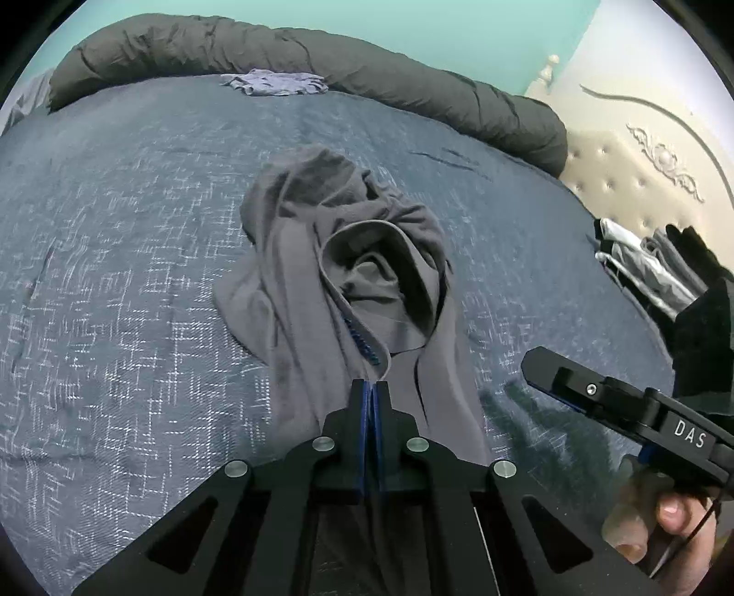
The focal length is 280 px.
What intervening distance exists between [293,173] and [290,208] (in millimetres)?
21

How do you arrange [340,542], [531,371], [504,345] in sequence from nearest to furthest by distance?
[340,542] → [531,371] → [504,345]

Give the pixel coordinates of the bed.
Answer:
(115,275)

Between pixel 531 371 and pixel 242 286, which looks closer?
pixel 531 371

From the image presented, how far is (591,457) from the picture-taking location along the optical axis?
0.162 m

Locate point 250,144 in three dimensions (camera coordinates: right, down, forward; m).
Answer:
(-0.129, -0.185, 0.252)

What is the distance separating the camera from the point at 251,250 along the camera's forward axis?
0.165 meters

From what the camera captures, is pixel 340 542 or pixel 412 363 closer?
pixel 340 542

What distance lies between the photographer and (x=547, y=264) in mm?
336

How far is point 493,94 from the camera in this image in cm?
65.5

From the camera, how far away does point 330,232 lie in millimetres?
145

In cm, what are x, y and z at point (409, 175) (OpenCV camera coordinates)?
(5.4, -17.7, 33.2)

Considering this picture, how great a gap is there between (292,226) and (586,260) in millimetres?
563

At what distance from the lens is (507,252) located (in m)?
0.302

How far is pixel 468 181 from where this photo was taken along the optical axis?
0.413m

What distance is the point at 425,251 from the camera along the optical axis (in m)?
0.161

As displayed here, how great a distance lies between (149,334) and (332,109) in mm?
525

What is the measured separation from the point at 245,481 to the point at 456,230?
283mm
